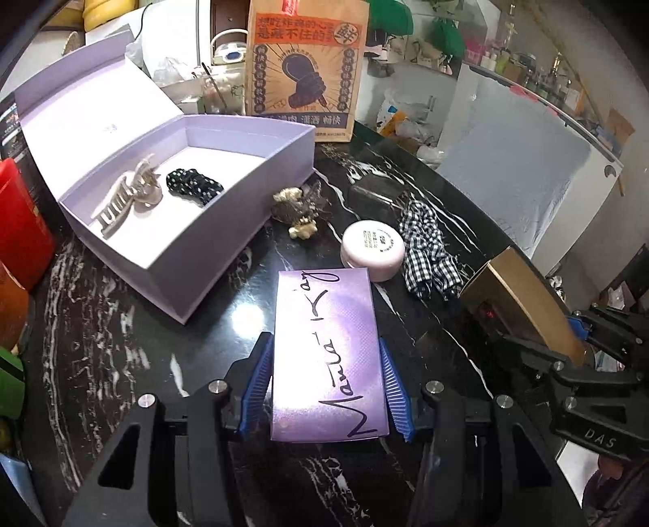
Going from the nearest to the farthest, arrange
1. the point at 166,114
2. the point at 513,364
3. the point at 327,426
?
the point at 327,426, the point at 513,364, the point at 166,114

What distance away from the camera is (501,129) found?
0.530 metres

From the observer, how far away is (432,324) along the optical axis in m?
0.169

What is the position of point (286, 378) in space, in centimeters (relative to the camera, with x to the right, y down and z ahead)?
(-1.6, 4.5, 10.2)

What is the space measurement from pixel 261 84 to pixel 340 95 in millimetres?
109

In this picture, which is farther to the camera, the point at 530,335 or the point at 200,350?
the point at 200,350

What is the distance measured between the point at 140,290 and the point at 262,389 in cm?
13.4

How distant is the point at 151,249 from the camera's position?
0.186m

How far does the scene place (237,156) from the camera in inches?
11.36

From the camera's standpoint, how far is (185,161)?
0.283 meters

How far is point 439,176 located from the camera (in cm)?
31.3

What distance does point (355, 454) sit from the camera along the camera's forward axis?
0.114 meters

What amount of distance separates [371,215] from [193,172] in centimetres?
18.8

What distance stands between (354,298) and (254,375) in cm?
6.3

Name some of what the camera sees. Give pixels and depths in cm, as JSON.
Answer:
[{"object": "round jar", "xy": [374, 248], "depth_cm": 17.8}, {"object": "paper bag", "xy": [304, 69], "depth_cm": 24.0}, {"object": "flat box", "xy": [326, 357], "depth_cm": 10.7}, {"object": "open box", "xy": [194, 226], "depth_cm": 13.5}, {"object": "table", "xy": [408, 183], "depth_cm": 28.5}, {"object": "checked cloth", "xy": [430, 251], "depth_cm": 18.9}]

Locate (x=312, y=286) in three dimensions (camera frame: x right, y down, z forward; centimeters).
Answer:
(-0.6, 0.6, 13.0)

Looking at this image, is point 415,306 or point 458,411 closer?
point 458,411

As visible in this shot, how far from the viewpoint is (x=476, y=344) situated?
0.160 m
